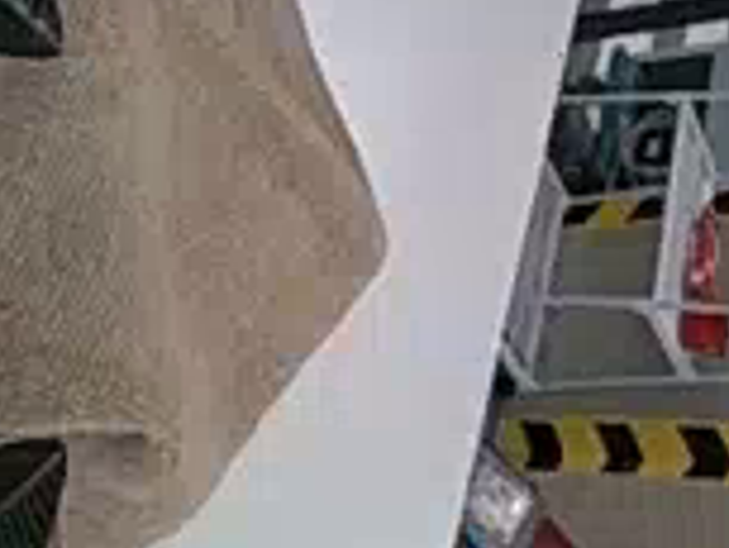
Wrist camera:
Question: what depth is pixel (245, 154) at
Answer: Around 34.4 centimetres.

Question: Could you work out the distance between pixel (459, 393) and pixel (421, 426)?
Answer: Around 4.2 centimetres.

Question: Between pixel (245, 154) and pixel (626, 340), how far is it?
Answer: Around 208.4 centimetres.

